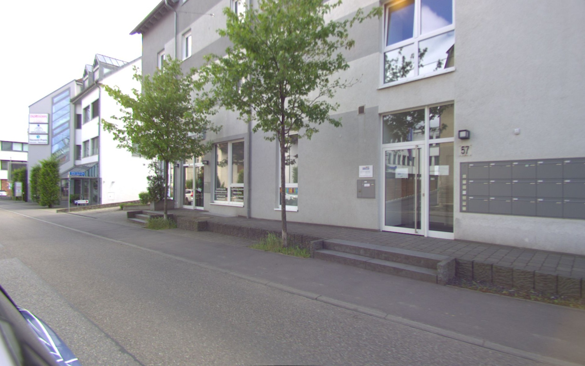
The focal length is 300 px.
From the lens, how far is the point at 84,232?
11.1 m

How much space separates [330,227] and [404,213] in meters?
2.22

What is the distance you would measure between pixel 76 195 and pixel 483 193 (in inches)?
1277

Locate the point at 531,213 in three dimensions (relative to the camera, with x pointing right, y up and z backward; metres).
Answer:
(4.47, -0.56, -5.59)

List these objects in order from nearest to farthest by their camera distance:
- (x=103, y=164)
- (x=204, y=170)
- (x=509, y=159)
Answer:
(x=509, y=159) < (x=204, y=170) < (x=103, y=164)

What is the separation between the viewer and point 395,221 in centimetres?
833

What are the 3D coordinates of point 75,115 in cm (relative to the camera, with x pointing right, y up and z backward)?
(-2259, 689, -3226)

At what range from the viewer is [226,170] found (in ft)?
46.5

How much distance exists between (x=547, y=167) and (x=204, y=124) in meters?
10.1

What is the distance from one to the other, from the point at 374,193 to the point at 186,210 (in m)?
9.81

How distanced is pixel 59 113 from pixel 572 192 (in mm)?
43198

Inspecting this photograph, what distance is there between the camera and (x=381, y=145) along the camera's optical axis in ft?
25.6

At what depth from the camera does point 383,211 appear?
7790 millimetres

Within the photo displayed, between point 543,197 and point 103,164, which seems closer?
point 543,197

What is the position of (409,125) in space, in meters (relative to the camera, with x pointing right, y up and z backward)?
(3.66, 1.65, -9.11)

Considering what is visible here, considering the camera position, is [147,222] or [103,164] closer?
[147,222]

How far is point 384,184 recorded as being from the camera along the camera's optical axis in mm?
7783

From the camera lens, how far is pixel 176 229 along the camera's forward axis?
36.9 feet

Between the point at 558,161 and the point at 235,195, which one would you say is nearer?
the point at 558,161

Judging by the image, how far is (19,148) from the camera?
60989mm

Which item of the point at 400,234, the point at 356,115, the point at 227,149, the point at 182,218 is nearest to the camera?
the point at 400,234

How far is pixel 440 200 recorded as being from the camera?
938 cm

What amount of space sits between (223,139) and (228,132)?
1.40 ft
